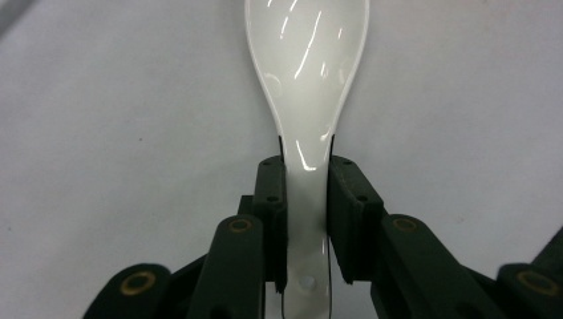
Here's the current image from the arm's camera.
Measured from the camera, pixel (121, 241) is one hundred nine millimetres away.
The depth of pixel (69, 100) is one hundred seven millimetres.
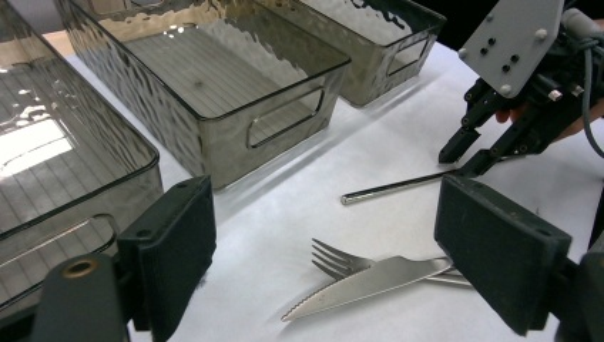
Measured from the camera, pixel (29, 228) is one hundred twenty-eight millimetres away.
The depth of pixel (351, 50) is three hundred twenty-two millimetres.
